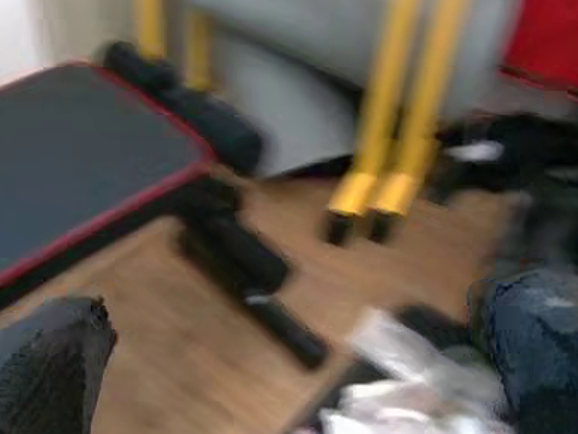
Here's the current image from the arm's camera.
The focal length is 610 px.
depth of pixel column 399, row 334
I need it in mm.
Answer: 1008mm
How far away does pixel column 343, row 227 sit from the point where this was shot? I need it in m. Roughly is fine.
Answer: 1.16m
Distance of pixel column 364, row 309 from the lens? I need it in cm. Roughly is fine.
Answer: 108cm
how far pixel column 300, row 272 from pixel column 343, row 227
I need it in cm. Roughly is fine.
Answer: 12cm
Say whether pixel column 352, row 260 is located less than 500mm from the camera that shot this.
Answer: no
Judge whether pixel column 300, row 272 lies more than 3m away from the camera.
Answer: no
